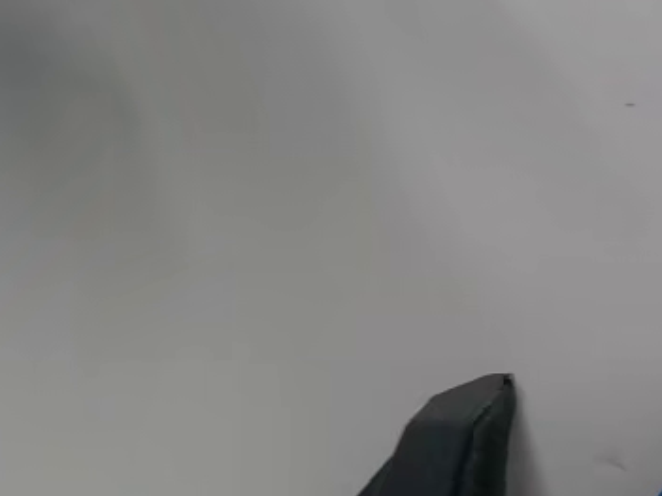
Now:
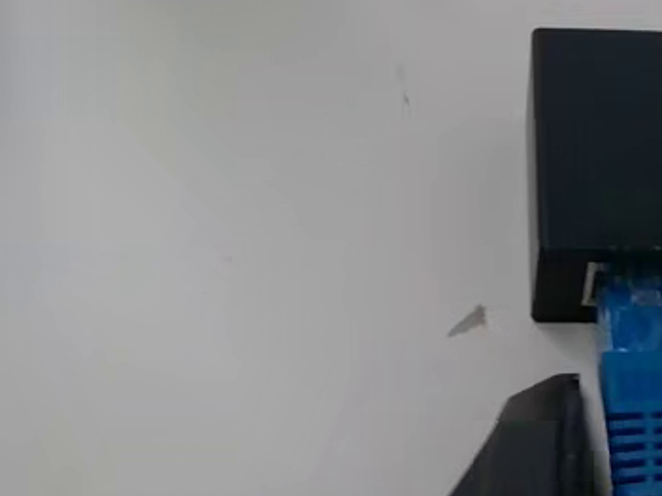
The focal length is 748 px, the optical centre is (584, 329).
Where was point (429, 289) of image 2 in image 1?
out of view
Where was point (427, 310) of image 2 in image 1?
out of view
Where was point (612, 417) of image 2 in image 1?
on the gripper
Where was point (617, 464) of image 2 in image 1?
on the gripper
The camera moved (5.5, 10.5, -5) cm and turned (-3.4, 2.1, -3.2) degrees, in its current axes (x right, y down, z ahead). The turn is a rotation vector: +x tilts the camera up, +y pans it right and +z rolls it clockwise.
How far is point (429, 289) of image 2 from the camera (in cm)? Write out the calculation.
Same point in image 1: out of view, so can't triangulate
Depth: about 12.0 cm
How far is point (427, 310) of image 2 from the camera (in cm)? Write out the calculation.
Same point in image 1: out of view, so can't triangulate
Depth: about 11.8 cm
